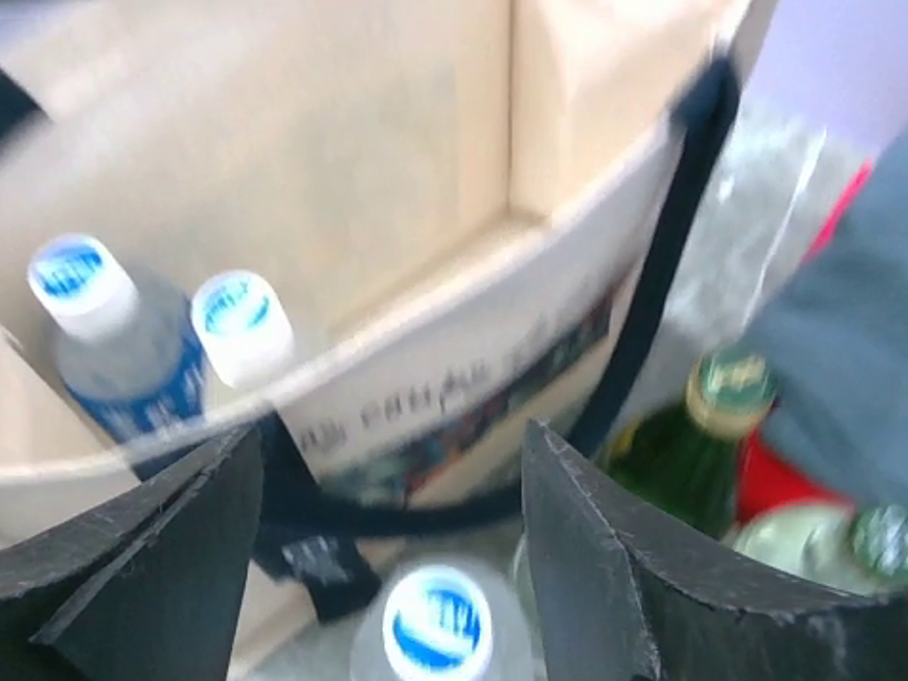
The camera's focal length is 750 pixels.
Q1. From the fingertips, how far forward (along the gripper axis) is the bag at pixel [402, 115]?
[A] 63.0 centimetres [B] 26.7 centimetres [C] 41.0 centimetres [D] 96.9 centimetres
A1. B

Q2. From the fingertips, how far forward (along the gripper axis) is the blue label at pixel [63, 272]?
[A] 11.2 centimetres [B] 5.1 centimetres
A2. A

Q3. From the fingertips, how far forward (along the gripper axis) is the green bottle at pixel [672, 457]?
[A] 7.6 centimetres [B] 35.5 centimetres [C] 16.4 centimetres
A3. A

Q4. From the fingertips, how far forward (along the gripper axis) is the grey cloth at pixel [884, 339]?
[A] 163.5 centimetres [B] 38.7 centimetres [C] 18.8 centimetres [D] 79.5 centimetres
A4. C

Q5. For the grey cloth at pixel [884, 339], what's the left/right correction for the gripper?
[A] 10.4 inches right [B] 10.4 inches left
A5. A

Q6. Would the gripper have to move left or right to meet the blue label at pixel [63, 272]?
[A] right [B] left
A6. B

